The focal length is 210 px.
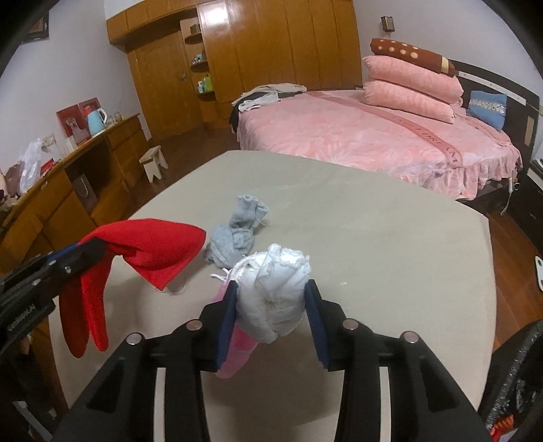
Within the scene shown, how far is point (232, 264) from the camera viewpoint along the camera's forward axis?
20.3 centimetres

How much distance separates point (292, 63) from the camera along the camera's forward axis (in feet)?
7.312

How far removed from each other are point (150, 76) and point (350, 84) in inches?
127.18

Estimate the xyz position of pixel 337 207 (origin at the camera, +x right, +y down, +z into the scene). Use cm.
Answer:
(8.9, -3.3, 26.9)

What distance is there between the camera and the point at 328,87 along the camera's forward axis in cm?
256.3

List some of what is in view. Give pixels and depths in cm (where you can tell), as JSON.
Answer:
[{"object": "wooden wardrobe", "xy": [271, 50]}, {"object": "pink bed", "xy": [374, 136], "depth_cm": 58.9}, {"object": "beige table", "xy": [374, 238], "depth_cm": 22.0}, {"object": "small stool", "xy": [154, 162], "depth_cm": 163.1}, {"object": "wooden counter", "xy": [85, 162]}, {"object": "crumpled white wad", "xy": [271, 306], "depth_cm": 10.5}]

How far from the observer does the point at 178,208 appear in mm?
327

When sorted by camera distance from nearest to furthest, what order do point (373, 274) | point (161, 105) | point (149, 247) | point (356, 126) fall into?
point (149, 247)
point (373, 274)
point (356, 126)
point (161, 105)

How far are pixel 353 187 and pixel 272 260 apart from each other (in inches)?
9.59

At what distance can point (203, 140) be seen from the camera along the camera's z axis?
246.9 centimetres

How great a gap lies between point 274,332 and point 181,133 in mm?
3761

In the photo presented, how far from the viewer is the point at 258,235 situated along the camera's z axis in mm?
252

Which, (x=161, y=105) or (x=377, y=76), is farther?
(x=161, y=105)

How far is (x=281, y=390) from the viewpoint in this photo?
0.125 meters

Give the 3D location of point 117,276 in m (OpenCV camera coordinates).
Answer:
(-0.218, 0.063, 0.232)

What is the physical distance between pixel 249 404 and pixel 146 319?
0.456ft

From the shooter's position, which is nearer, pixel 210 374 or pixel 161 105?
pixel 210 374

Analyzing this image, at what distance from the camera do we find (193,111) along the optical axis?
2.848 meters
